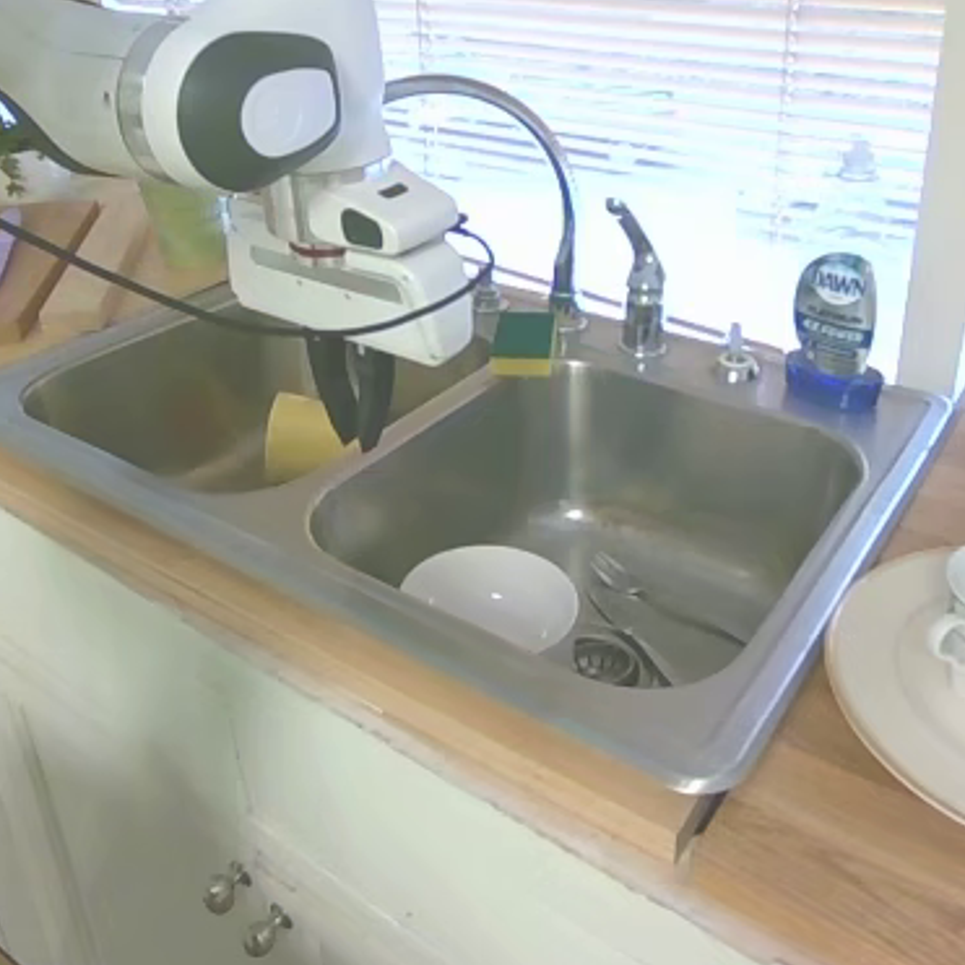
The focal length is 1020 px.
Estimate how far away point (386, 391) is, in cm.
72.7
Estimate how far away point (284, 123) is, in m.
0.552
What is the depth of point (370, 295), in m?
0.665
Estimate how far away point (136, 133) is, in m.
0.543
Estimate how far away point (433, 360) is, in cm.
65.6
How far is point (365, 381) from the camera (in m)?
0.715
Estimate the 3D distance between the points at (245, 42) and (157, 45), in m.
0.048
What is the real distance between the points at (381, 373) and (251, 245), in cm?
13.0
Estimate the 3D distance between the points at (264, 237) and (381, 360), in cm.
11.8
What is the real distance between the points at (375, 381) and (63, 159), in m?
0.241
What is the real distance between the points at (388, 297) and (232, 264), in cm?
15.1
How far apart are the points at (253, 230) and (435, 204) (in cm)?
14.7
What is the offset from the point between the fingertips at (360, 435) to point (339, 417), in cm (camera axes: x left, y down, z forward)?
1.5, -1.4, -0.4
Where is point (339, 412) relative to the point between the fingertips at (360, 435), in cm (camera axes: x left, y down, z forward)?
1.5, -1.8, -0.5
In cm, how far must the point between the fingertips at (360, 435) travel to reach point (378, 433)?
2.8
